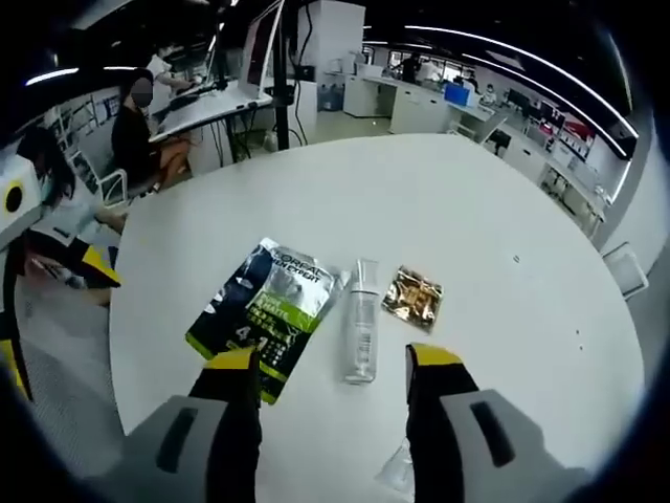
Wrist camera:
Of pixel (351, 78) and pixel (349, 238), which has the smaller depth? pixel (349, 238)
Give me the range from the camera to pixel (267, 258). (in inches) Maybe 10.2 inches.
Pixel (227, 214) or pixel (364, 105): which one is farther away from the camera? Pixel (364, 105), I'd say.
